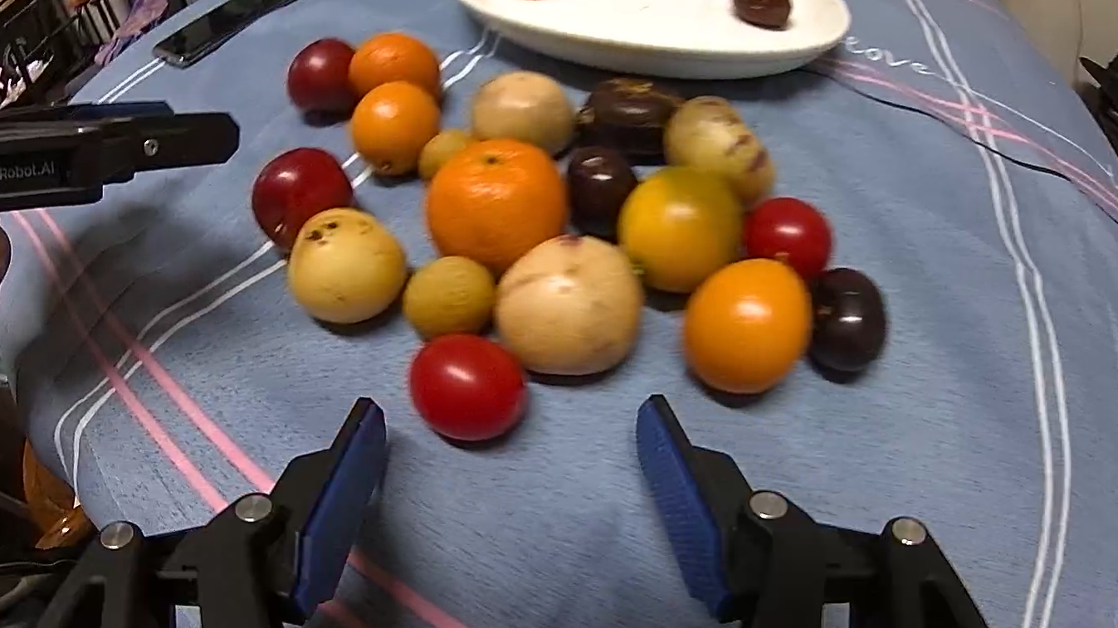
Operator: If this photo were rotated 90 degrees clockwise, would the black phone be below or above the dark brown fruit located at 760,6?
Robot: above
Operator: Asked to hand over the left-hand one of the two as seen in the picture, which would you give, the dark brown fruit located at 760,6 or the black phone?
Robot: the black phone
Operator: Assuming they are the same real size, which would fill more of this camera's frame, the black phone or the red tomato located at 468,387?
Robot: the red tomato
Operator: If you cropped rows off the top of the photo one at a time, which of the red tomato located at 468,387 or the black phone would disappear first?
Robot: the black phone
